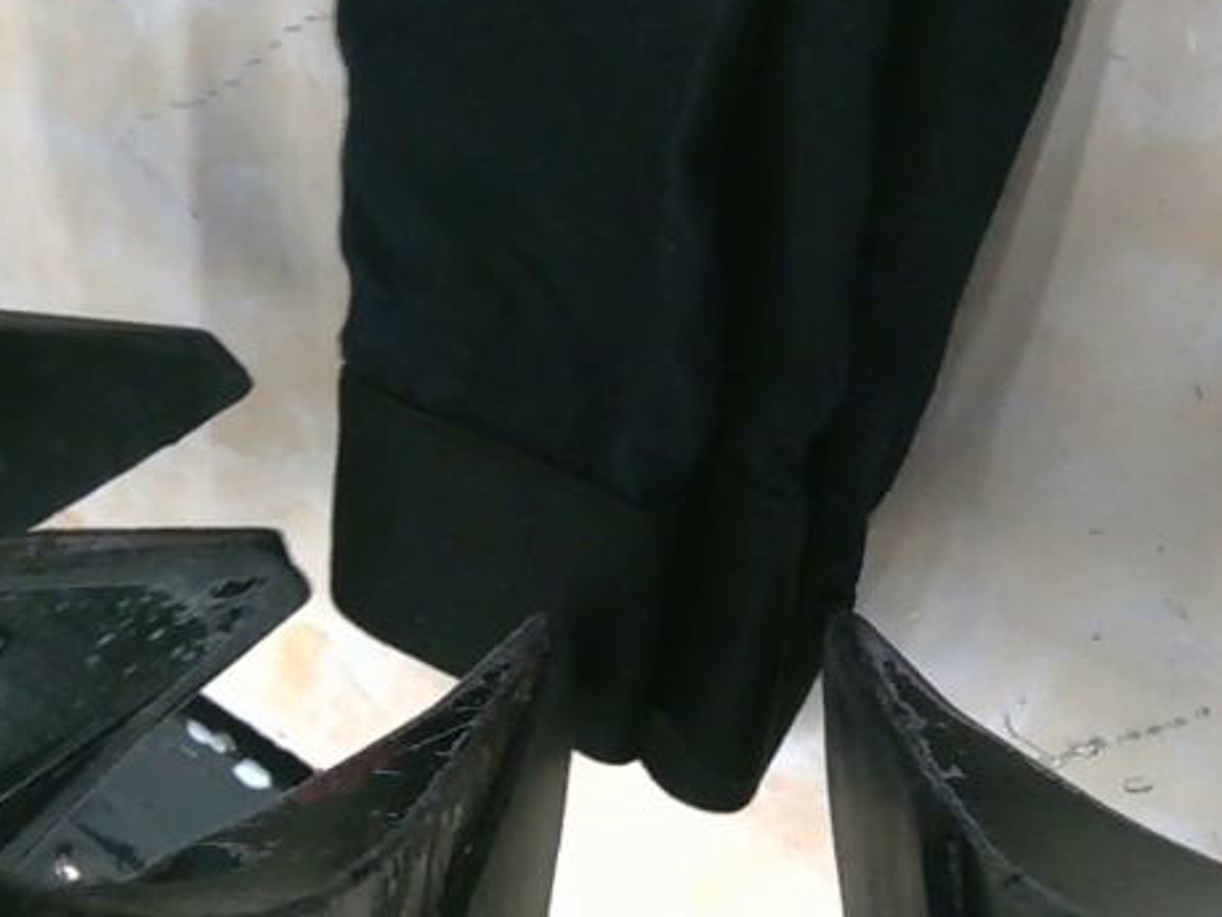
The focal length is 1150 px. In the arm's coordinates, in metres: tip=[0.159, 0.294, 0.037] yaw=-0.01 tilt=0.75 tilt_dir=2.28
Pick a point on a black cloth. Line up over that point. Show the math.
Black cloth: pixel (699, 33)
Where the gripper would land: (698, 636)
Error right in the image ≈ -0.001 m
Error up in the image ≈ 0.073 m
Image right, in the arm's axes = (cos(yaw), sin(yaw)) = (cos(-0.01), sin(-0.01)) = (1.000, -0.010)
Image up, in the arm's axes = (-sin(yaw), cos(yaw)) = (0.010, 1.000)
Move = error right × image right + error up × image up = -0.001 × (1.000, -0.010) + 0.073 × (0.010, 1.000) = (0.000, 0.073) m
New position = tip + move = (0.159, 0.294) + (0.000, 0.073) = (0.159, 0.367) m
Distance to move = √(0.000² + 0.073²) = 0.073 m
Lined up already (within 0.02 m)? 0.073 ≥ 0.02, so no
